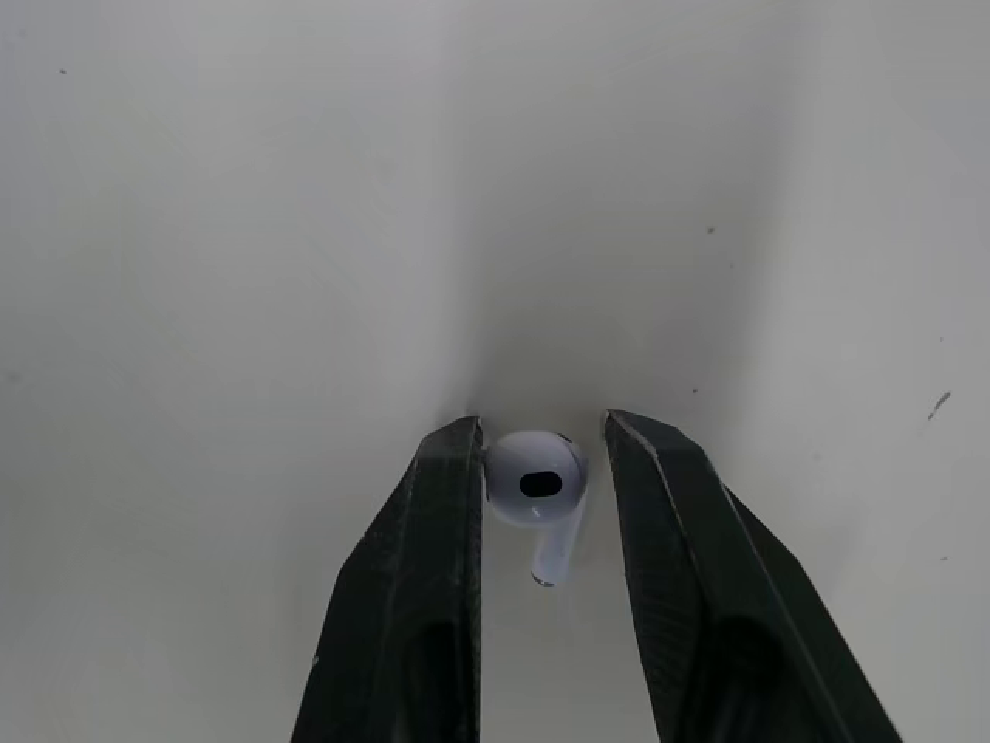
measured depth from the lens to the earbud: 9 cm
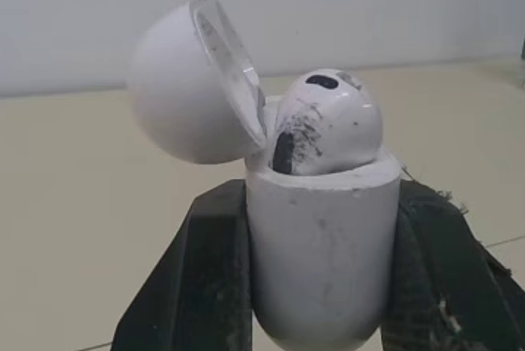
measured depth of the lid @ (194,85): 7 cm
